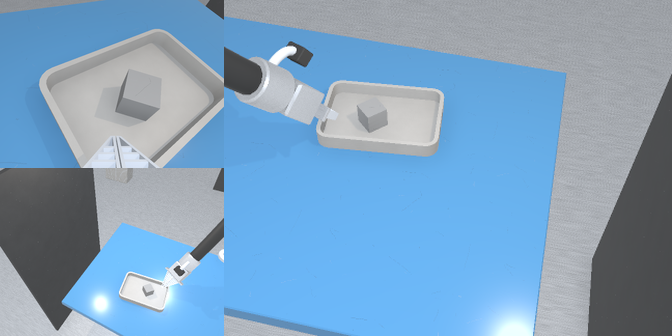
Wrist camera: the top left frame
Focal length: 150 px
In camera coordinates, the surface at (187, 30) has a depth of 30.3 cm.
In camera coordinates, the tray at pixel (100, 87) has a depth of 18.9 cm.
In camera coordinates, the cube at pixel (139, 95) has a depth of 14.8 cm.
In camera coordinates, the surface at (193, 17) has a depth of 33.8 cm.
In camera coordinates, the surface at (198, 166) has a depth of 16.2 cm.
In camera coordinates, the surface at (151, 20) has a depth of 30.0 cm.
